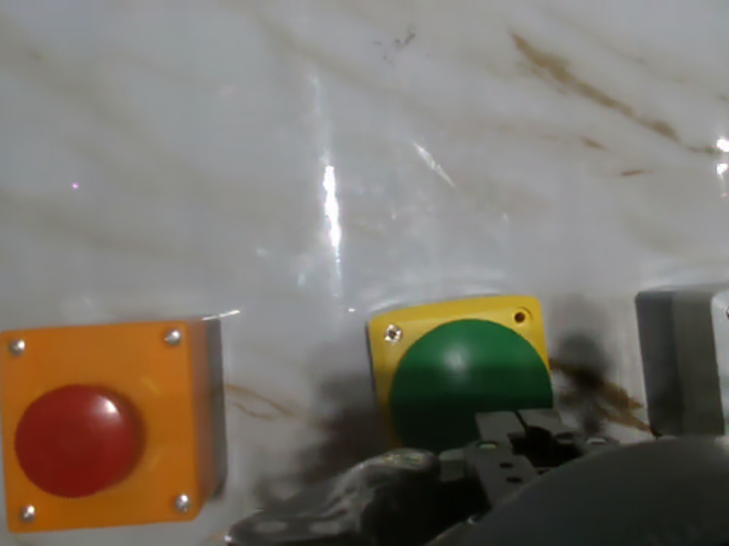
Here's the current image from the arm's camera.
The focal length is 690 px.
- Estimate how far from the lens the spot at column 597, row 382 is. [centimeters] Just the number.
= 34.0
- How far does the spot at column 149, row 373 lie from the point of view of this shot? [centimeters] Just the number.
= 26.9
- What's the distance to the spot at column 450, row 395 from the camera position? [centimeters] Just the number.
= 25.1
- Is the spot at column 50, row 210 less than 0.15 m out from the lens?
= no
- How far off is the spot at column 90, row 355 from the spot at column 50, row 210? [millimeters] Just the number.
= 99
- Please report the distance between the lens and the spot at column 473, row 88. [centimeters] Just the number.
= 34.1
